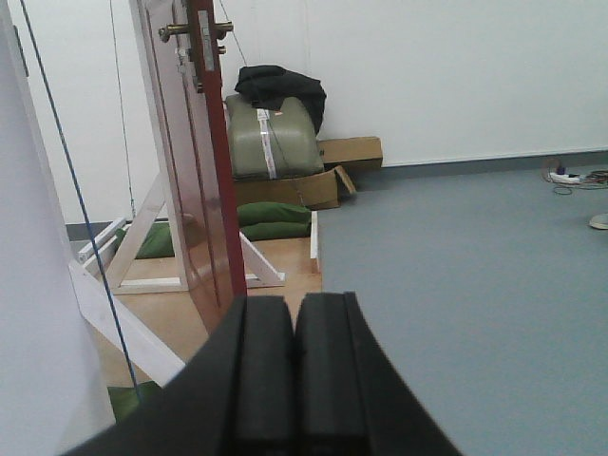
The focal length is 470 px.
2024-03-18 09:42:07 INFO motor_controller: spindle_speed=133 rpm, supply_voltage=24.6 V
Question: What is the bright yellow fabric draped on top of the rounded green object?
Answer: The fabric is black, not yellow.

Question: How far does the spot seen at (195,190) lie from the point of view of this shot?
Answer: 1.44 meters.

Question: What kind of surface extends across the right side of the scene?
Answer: A smooth, plain grey floor extends across the right side of the scene.

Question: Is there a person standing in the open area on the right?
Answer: No, there is no person standing in that area.

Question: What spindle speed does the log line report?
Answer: The log line reports a spindle speed of 133 rpm.

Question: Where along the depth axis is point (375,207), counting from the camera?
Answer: 3.01 meters.

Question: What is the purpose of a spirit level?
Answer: A spirit level is used to check whether a surface is horizontal or vertical.

